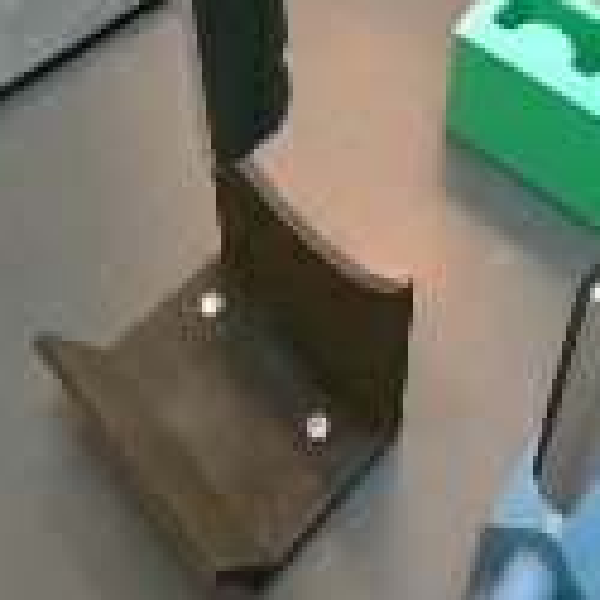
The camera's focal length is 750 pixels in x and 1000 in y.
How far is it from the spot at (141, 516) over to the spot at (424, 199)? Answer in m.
~0.200 meters

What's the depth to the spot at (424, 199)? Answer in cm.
~41.6 centimeters

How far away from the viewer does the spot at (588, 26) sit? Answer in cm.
~41.6 centimeters

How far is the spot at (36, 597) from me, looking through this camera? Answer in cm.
~30.3 centimeters

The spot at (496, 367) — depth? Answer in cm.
~35.5 centimeters

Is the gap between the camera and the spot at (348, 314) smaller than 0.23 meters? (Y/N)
N

